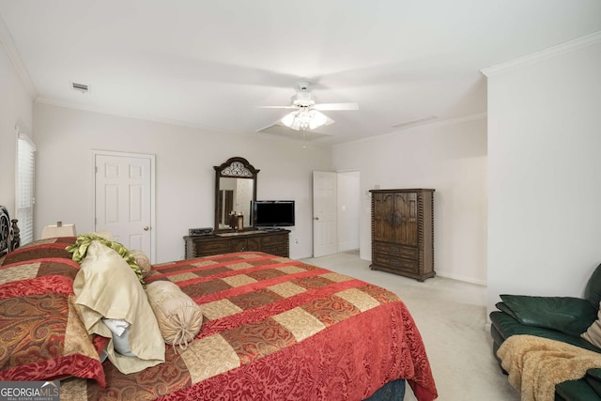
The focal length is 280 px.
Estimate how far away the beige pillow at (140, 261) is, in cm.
219.7
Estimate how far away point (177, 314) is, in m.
1.231
